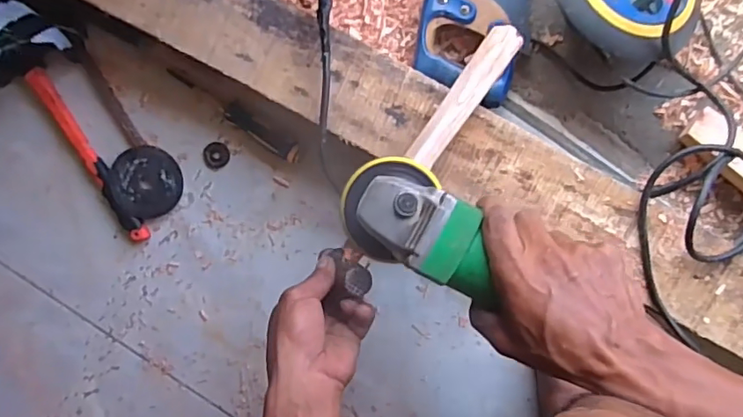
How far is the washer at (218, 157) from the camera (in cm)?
61.1
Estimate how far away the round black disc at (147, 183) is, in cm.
61.2
